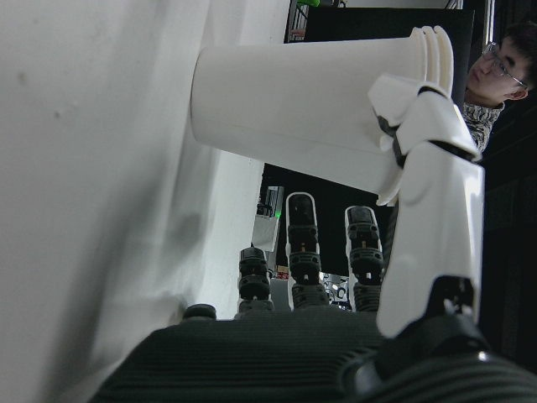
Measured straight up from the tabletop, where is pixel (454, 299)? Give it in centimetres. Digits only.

9.4

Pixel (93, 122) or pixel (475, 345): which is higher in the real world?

pixel (475, 345)

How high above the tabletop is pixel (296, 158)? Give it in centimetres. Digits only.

5.6

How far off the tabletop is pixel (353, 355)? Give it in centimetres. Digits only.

7.8

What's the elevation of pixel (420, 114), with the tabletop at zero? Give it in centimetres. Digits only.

8.8

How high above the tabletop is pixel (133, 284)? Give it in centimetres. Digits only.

0.0

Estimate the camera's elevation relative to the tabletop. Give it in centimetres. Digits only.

6.2

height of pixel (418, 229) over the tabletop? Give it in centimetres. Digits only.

8.8

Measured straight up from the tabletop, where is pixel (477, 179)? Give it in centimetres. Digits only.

10.0

